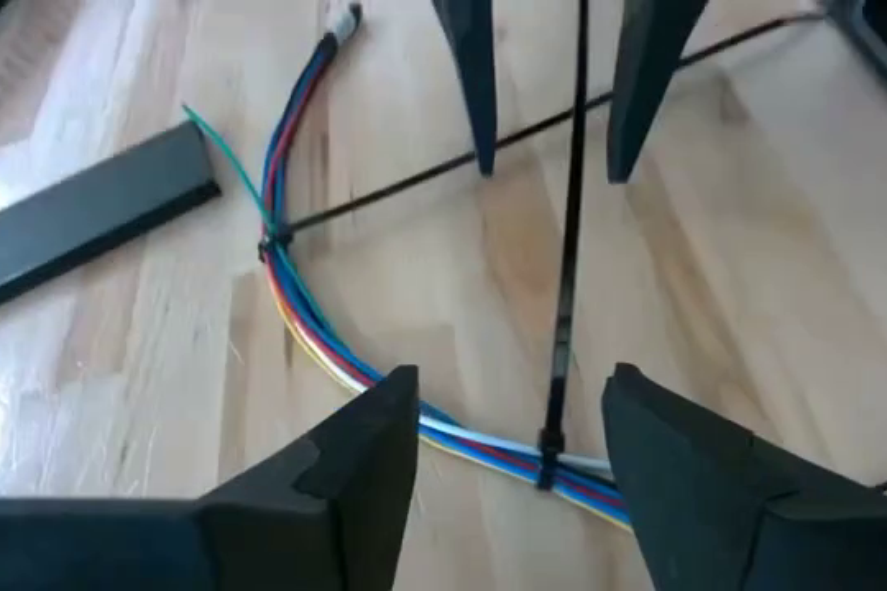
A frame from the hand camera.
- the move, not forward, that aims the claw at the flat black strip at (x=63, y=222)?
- 19.6 cm to the left / 0.6 cm up
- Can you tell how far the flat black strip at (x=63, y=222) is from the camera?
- 24.7 cm
